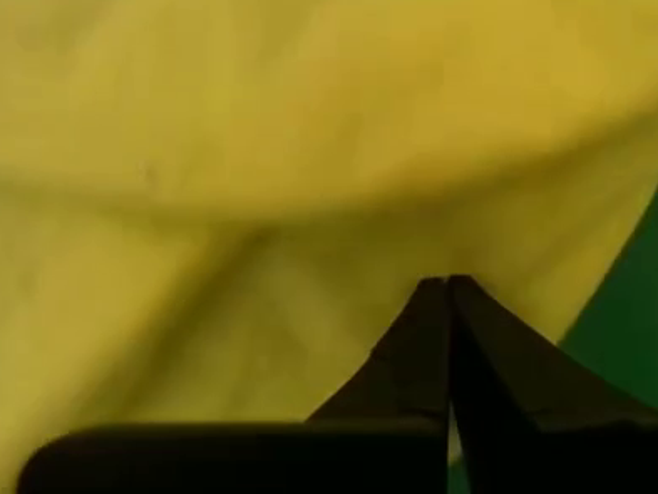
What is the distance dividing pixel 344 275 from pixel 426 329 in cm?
2.8

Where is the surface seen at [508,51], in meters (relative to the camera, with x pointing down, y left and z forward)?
(-0.036, -0.033, 0.096)

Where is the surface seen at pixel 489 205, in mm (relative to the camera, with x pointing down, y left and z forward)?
(-8, -31, 101)

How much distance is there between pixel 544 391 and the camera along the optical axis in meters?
0.06

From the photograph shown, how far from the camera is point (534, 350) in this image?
0.07 m

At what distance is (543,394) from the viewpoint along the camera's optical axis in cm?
6.1

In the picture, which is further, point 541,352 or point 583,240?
point 583,240

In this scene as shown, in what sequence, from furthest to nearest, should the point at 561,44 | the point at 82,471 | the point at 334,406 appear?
1. the point at 561,44
2. the point at 334,406
3. the point at 82,471

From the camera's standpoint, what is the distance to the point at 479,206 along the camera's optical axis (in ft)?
0.33

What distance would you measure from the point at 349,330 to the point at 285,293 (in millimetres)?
14

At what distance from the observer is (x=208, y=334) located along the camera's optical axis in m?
0.11

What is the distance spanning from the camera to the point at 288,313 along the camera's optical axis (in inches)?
4.20

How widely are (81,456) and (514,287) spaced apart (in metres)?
0.09

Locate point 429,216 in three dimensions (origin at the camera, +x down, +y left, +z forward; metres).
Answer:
(-0.006, -0.019, 0.102)

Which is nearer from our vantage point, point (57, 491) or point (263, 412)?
point (57, 491)

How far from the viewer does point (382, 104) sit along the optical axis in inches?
3.83

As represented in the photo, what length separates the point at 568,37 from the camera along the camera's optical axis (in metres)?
0.10

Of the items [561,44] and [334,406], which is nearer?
[334,406]

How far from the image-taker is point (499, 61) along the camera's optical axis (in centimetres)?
9.6

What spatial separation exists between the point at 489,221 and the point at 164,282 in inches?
2.38

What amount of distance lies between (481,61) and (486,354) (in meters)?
0.06

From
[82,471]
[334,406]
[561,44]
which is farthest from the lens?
[561,44]

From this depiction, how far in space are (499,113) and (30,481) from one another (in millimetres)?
87
